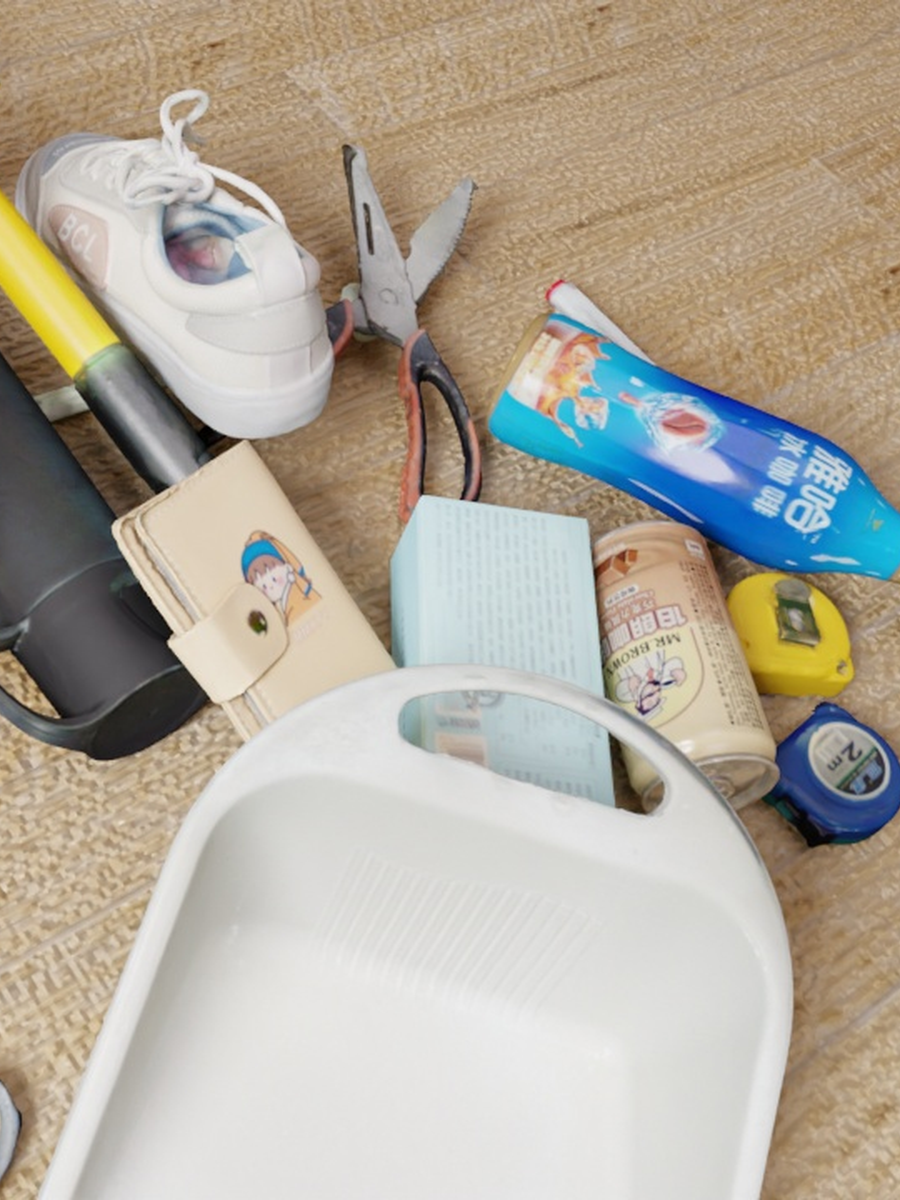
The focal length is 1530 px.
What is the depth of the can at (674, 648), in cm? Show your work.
Opposite edges: (660, 521), (734, 807)
Actual size ~ 12.2 cm
Size in pixels = sqrt((734 - 660)**2 + (807 - 521)**2) = 295 px
Depth = focal length * actual size / size in pixels = 1530 * 12.2 / 295 = 63.3 cm
